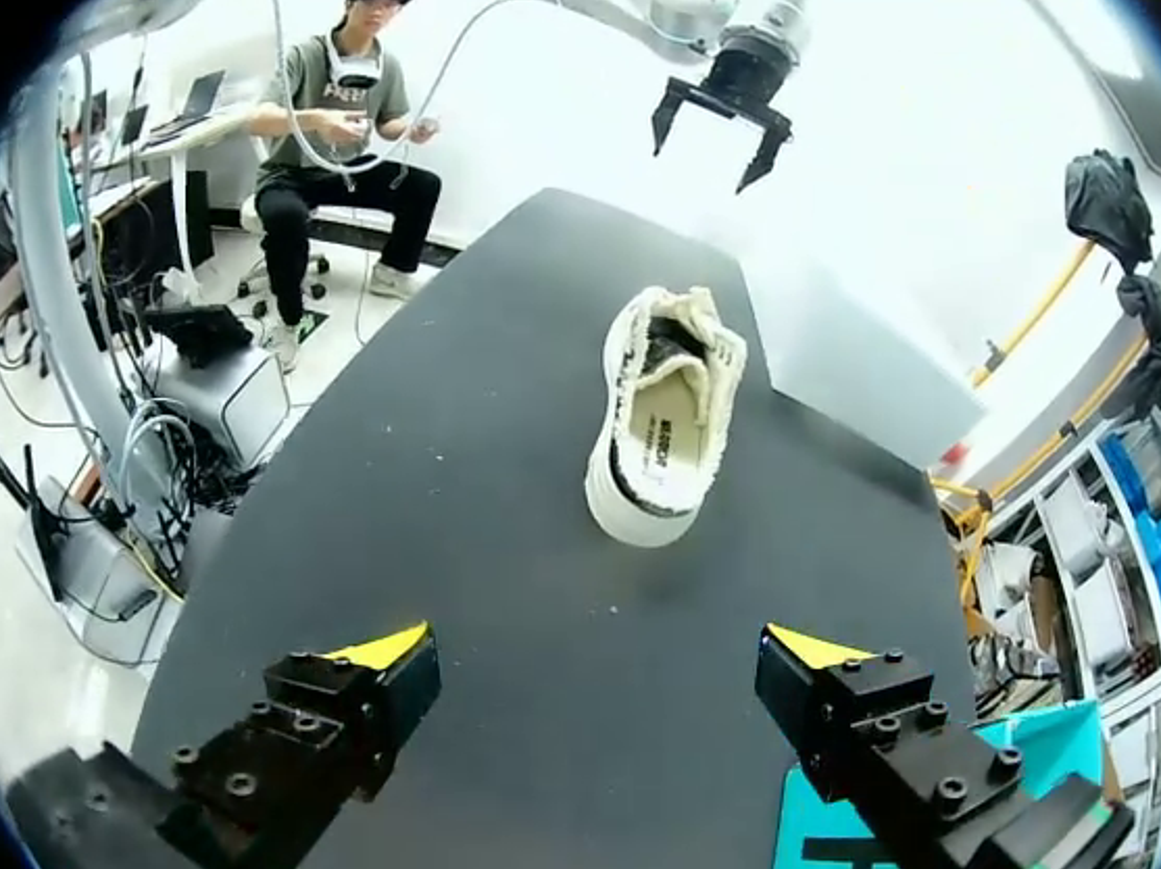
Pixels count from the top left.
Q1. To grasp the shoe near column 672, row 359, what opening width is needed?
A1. Around 8.3 centimeters across.

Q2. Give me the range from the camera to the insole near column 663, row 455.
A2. The camera is 30.3 centimeters from the insole near column 663, row 455.

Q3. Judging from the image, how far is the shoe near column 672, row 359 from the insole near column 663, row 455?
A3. It's about 6.6 centimeters.

